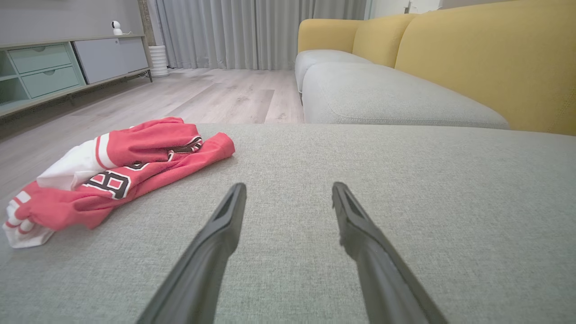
- Can you tell me whether the spot at (322, 268) or the low cabinet @ (58, 67) is closer to the camera?
- the spot at (322, 268)
- Could you check which is nearer to the camera, the spot at (204, 22) or the jersey @ (147, 168)?
- the jersey @ (147, 168)
- Measure how far the low cabinet @ (58, 67) and the jersey @ (147, 168) are from each other.
- 2.04m
- Is it more than 2m from the camera to the spot at (199, 46)? (yes/no)
- yes
